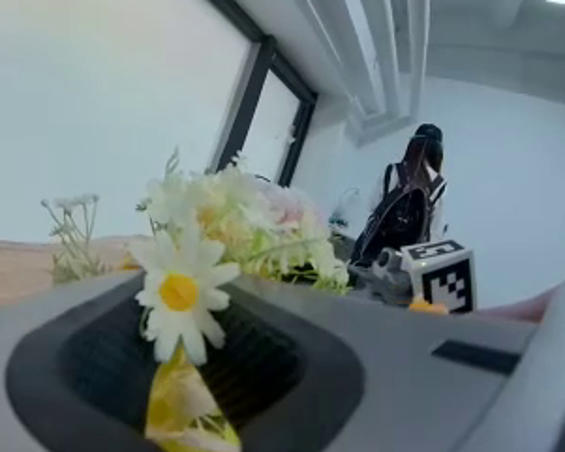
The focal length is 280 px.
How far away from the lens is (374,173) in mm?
2969

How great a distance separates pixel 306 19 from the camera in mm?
1111

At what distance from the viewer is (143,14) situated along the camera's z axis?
72.6cm

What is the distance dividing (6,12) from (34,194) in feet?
1.95

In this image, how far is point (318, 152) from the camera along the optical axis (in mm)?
2200

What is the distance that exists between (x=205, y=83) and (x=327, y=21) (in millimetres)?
807

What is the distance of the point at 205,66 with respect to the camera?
1.12m

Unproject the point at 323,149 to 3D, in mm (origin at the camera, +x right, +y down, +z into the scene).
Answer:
(327, -559, 2187)

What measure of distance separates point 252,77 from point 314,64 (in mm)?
476

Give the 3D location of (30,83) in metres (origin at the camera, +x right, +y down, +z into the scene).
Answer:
(-0.698, -0.370, 0.514)

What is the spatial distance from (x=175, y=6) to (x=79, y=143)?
2.226 ft

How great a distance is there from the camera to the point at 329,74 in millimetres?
1695

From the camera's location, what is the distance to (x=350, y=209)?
2954mm

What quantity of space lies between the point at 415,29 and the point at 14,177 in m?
1.90

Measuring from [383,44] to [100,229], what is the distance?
1.80 metres

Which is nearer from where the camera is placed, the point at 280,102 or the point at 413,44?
the point at 413,44

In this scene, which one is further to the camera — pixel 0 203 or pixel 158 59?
pixel 158 59

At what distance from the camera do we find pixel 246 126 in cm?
146.7

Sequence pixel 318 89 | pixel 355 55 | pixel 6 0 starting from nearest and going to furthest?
1. pixel 6 0
2. pixel 355 55
3. pixel 318 89

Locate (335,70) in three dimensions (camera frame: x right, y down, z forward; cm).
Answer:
(37.2, -89.9, 161.8)

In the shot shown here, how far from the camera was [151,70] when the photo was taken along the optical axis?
0.87 m

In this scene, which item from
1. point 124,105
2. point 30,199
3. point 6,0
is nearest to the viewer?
point 6,0

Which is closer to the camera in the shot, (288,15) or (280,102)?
(288,15)
